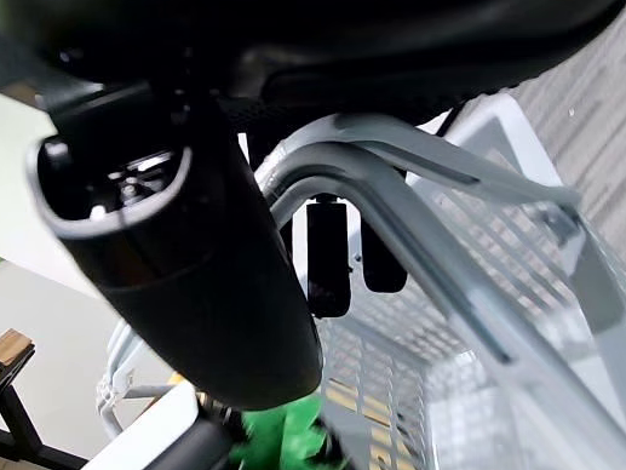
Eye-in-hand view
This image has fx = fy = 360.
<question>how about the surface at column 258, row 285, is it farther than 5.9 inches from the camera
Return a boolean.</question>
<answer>false</answer>
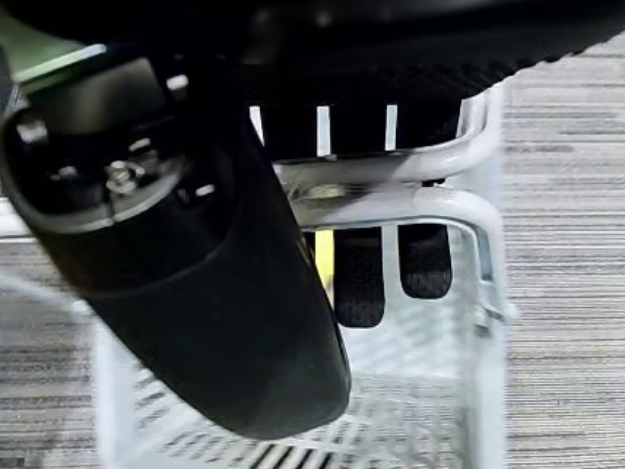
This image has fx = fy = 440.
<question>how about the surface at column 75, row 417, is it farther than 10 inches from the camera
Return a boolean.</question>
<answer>true</answer>
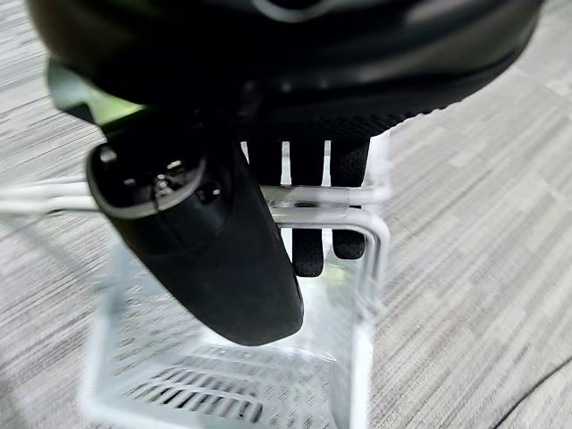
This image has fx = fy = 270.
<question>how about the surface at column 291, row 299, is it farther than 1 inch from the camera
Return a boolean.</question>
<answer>true</answer>
